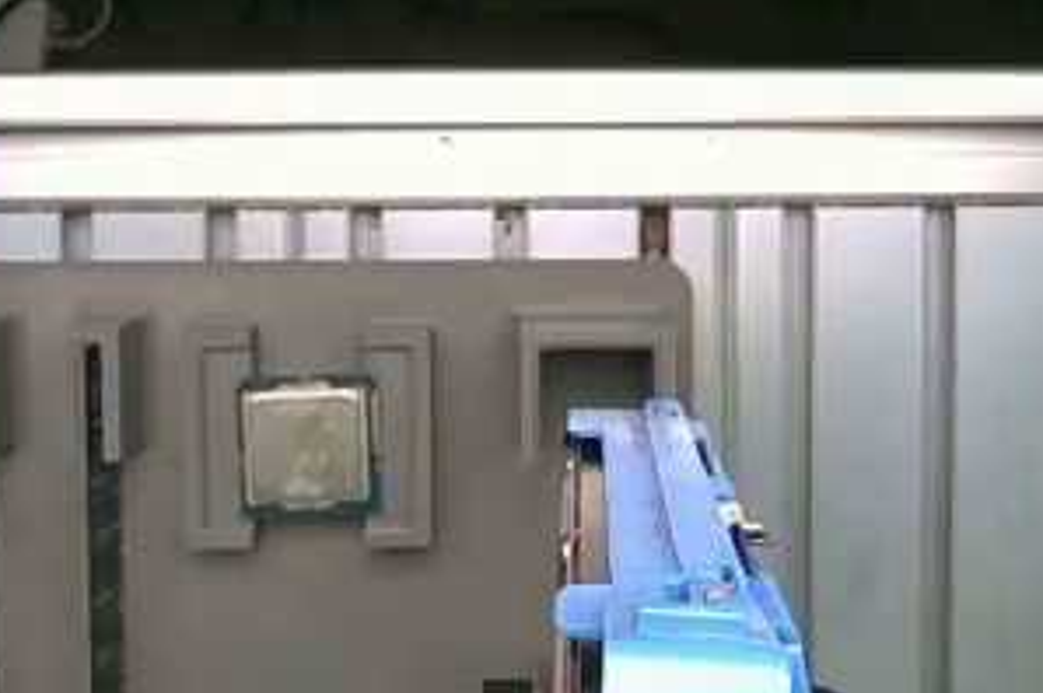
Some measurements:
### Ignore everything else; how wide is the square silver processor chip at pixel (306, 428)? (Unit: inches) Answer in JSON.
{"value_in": 1.3}

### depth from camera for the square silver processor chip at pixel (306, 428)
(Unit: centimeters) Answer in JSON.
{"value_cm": 36.3}

